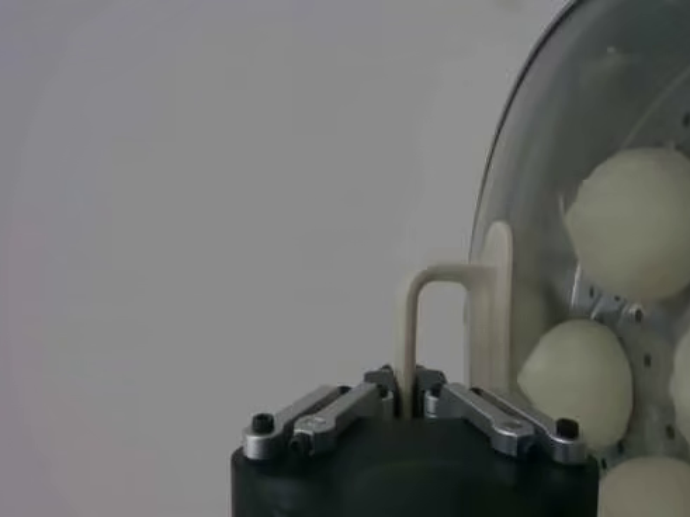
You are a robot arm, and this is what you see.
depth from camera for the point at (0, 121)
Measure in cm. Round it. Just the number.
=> 48
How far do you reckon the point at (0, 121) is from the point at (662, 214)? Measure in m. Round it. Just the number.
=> 0.57
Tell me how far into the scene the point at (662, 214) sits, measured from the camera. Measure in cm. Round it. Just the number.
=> 19
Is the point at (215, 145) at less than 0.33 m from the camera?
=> no
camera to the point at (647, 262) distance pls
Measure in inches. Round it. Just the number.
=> 8
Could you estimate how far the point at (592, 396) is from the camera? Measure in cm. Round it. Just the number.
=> 23
